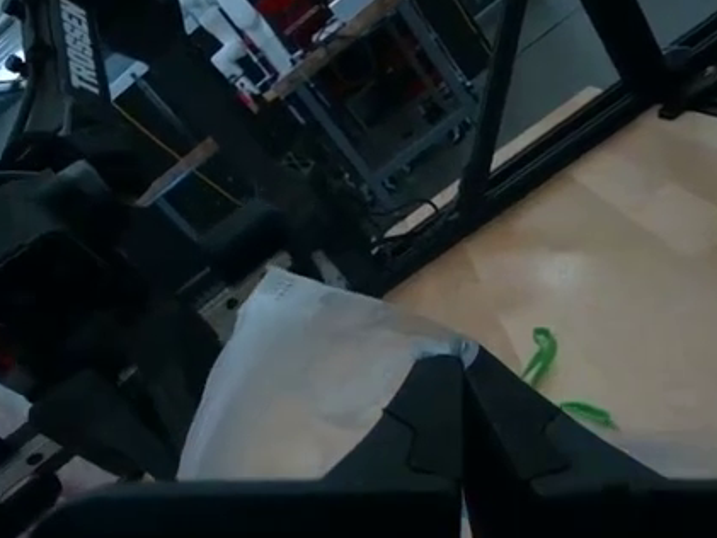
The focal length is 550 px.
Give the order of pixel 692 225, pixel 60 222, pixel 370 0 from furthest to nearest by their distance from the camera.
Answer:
pixel 370 0 > pixel 692 225 > pixel 60 222

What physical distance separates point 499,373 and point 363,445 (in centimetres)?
3.0

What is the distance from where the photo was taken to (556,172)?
56.4cm

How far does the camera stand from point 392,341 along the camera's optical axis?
0.368ft

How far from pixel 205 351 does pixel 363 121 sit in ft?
9.72

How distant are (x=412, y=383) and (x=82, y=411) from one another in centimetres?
18.2

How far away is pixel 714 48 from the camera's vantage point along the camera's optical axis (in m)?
0.51

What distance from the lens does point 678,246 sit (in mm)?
352

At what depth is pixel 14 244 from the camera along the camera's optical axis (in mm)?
211

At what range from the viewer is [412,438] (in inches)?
2.62

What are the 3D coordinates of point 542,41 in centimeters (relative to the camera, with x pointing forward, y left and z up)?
(377.0, -130.0, 160.5)

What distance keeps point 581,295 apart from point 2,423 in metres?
1.35

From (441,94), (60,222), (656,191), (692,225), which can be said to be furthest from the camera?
(441,94)

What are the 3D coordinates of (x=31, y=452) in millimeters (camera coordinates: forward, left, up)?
(238, 133, -75)

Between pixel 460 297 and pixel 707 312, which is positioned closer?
pixel 707 312

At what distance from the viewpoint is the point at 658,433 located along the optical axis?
25.8 centimetres

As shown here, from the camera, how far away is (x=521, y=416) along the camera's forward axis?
0.07 metres

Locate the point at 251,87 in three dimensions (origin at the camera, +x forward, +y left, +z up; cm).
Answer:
(263.3, 49.3, 84.6)

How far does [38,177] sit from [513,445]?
224mm

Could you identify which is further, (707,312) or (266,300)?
(707,312)

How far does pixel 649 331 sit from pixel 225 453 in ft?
0.90

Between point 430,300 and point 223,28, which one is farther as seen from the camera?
point 223,28

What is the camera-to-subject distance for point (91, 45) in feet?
1.37
